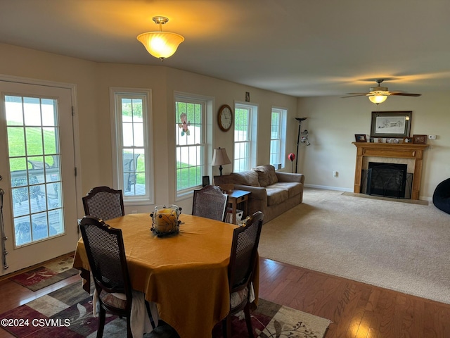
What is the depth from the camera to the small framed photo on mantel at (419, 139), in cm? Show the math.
Edge pixels: (412, 139), (427, 139)
True size parallel to the image plane ≈ 34.0 cm
Size in the image = 427 - 412 = 15 px
Focal length ≈ 300 px
Distance from the camera = focal length · true size / size in the image = 300 · 34.0 / 15 = 680.0 cm
